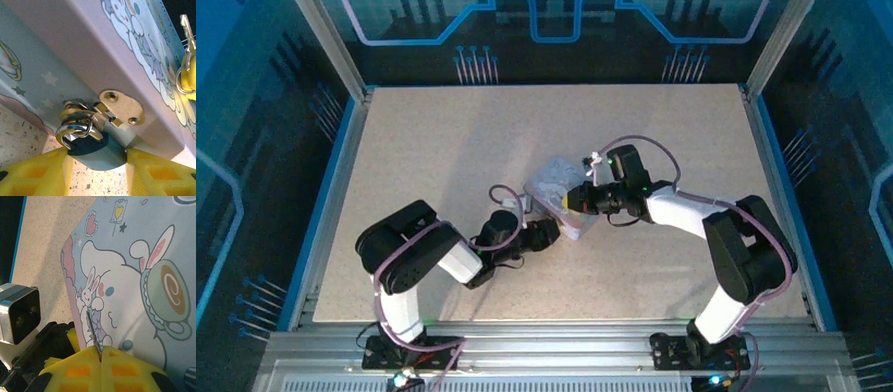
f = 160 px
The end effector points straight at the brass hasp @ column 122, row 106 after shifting 0.01 metres to the right and 0.04 metres up.
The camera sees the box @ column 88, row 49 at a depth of 0.05 metres.
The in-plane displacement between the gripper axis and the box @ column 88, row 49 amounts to 0.00 metres to the left and 0.06 metres up.
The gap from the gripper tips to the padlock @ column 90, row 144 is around 0.02 metres.
